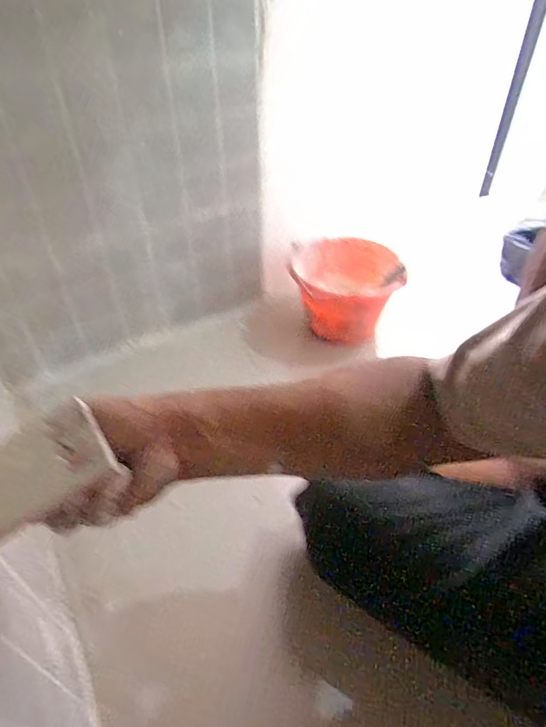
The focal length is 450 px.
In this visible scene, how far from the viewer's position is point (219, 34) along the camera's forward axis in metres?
0.731

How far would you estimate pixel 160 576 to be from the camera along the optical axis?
0.598 meters

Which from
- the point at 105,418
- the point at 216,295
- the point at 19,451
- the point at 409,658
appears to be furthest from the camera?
the point at 216,295

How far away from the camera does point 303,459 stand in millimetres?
402

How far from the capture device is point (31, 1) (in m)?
0.565

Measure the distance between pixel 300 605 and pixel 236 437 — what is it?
0.295m

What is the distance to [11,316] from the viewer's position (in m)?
0.789

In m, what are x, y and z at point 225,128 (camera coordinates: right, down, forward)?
(-0.086, -0.432, 0.822)

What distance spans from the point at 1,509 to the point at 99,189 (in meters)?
0.610

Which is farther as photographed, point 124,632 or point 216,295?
point 216,295

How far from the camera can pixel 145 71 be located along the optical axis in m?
0.674

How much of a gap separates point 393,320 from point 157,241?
1.413 meters

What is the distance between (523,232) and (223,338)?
76.8 centimetres

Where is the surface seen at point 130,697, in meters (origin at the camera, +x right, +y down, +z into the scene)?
(-0.162, 0.378, 0.507)

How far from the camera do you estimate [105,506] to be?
323 millimetres

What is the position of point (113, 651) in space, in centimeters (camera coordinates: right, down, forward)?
(-19.0, 34.4, 53.4)

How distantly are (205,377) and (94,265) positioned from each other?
33.3cm

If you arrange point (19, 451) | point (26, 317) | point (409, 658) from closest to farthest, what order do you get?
point (19, 451) < point (409, 658) < point (26, 317)

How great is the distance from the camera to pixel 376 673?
0.502 meters

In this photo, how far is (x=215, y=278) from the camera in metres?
0.943

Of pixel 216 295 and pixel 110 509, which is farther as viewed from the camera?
pixel 216 295

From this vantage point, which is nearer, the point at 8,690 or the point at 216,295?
the point at 8,690

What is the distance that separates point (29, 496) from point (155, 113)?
2.146ft
